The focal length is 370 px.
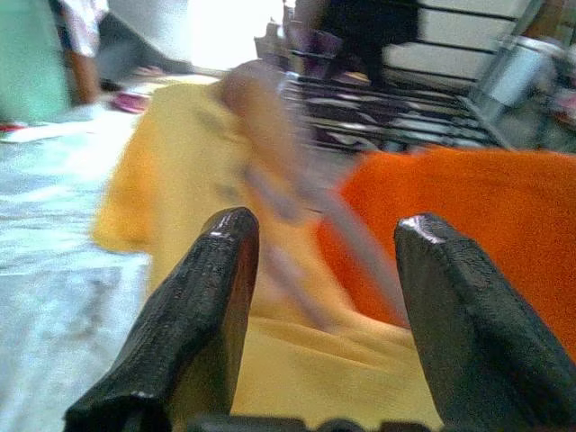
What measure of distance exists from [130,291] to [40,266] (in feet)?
0.931

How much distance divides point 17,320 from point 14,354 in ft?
0.319

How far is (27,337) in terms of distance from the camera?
883mm

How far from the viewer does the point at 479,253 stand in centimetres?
7.3

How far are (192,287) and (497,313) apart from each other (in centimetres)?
5.1

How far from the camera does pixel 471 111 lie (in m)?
0.997

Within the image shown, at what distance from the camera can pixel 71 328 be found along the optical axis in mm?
912

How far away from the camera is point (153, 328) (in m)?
0.057

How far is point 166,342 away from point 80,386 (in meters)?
0.942

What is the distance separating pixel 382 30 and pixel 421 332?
0.971 m

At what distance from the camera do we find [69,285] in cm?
101.5

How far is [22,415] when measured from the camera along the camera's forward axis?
751mm

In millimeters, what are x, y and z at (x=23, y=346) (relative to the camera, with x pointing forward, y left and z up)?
(867, 621, -315)

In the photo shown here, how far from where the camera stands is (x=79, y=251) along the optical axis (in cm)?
112.2

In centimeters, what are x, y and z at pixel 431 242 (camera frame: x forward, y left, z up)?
(7.7, -3.0, -0.6)

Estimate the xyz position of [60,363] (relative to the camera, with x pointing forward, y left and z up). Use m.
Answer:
(0.843, 0.520, -0.347)

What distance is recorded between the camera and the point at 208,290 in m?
0.063

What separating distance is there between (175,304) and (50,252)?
1260mm
